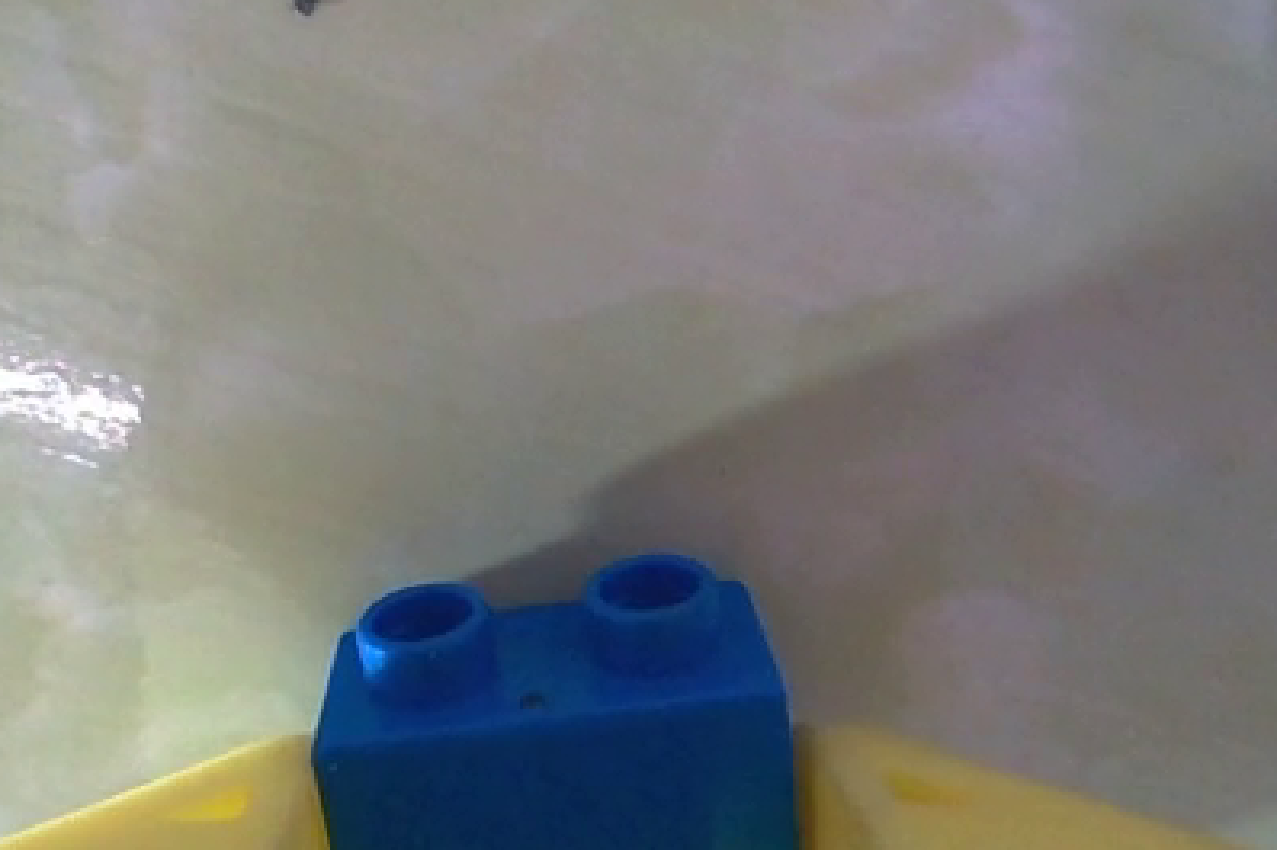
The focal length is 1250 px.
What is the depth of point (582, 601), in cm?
8.7
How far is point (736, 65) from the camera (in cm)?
8.6
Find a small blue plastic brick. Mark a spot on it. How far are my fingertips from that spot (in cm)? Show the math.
Where the fingertips would meet: at (568, 789), depth ~ 9.3 cm
Small blue plastic brick: at (559, 797), depth ~ 8.2 cm
Forward = object depth - fingertip depth = 8.2 - 9.3 = -1.1 cm
Right of the fingertips ~ -0.1 cm
Down from the fingertips ~ -0.4 cm
Distance = sqrt(forward**2 + right**2 + down**2) = sqrt((-1.1)**2 + (-0.1)**2 + (-0.4)**2) = 1.2 cm
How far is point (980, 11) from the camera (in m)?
0.085
